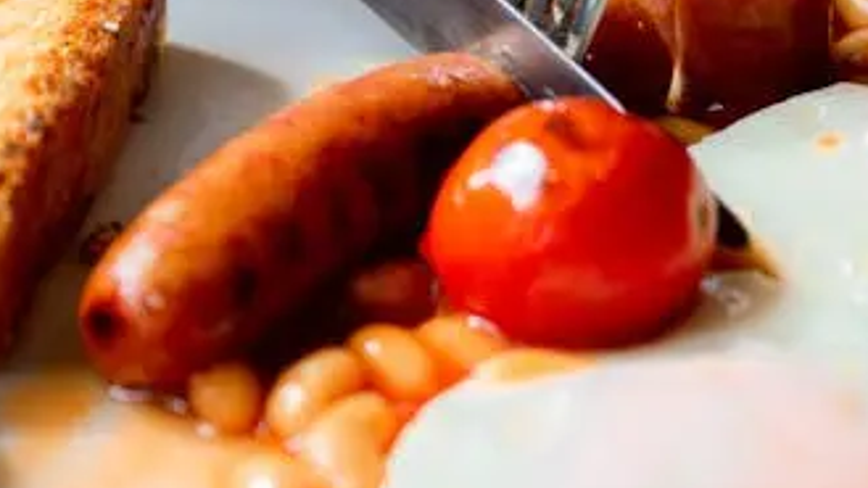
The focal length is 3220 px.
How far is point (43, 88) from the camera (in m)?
0.425
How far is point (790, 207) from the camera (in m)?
0.417
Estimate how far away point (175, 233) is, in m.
0.397
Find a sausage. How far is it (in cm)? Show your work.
Position in the image: (283, 217)
Edge pixels: (93, 354), (499, 69)
Size in pixels = sqrt((499 - 93)^2 + (354 - 69)^2) = 496 px
True size ≈ 6.3 cm
Depth = focal length * true size / size in pixels = 3220 * 6.3 / 496 = 40.9 cm
